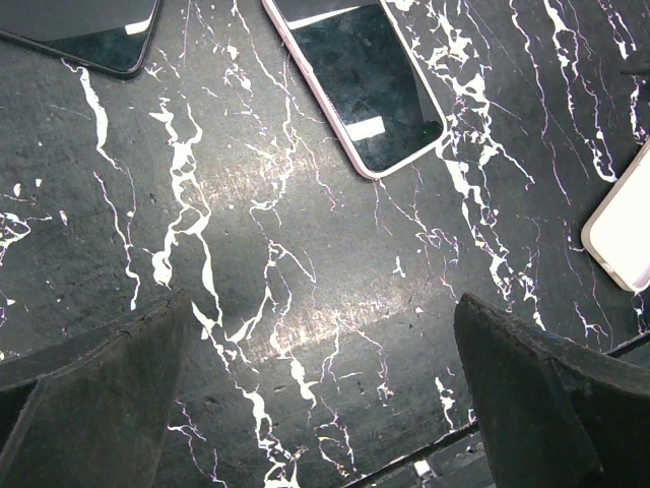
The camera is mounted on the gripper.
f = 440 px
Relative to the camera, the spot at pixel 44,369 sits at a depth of 8.0 centimeters.
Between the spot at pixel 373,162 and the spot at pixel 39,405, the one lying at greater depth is the spot at pixel 373,162.
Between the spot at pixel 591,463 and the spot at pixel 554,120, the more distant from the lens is the spot at pixel 554,120.
